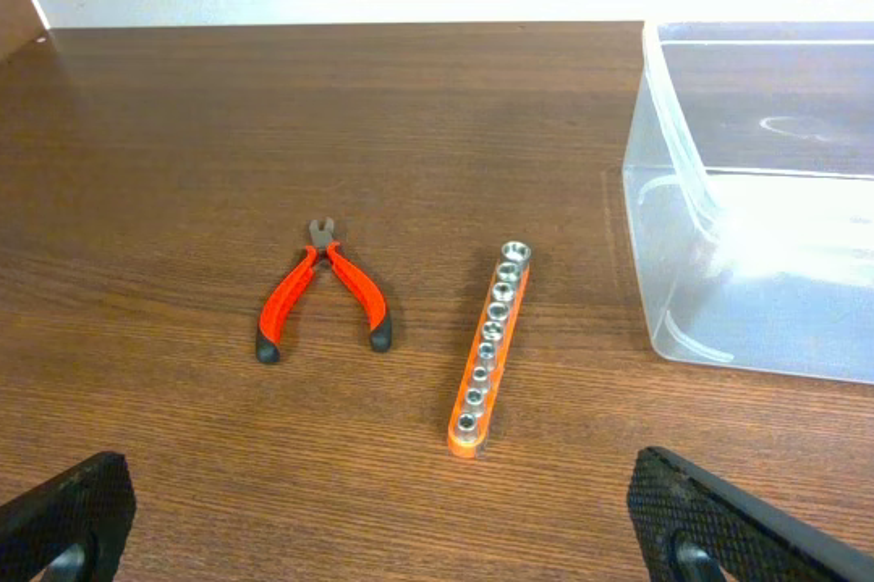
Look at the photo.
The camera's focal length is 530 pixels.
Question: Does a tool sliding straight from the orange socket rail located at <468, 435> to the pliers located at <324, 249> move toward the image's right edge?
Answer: No.

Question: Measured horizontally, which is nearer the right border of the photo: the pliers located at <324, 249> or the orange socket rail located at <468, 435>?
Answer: The orange socket rail.

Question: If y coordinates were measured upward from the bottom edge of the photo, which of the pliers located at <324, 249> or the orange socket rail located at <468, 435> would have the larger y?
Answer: The pliers.

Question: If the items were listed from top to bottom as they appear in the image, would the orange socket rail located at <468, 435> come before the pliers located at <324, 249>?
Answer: No.

